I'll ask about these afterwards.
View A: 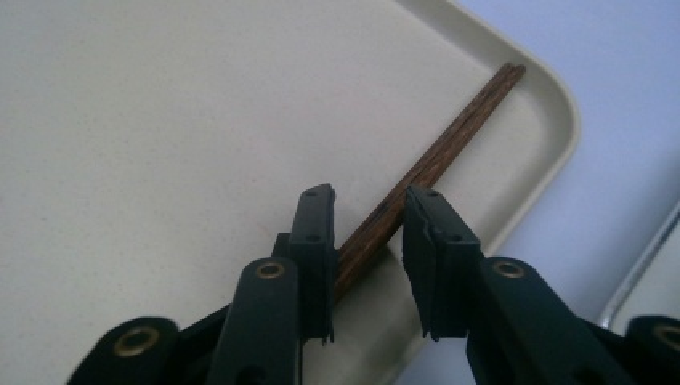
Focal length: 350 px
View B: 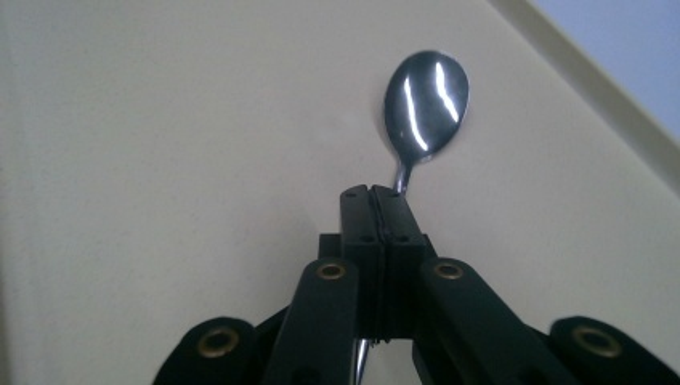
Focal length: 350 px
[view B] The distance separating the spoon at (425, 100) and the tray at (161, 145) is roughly 11.0cm.
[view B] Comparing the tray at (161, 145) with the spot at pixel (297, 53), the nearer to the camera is the tray at (161, 145).
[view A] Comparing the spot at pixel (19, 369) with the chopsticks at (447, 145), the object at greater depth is the chopsticks at (447, 145).
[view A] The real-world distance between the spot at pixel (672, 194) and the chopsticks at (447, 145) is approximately 9.6cm.
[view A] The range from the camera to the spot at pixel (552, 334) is 5.3cm.
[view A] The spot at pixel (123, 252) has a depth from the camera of 10.7cm.
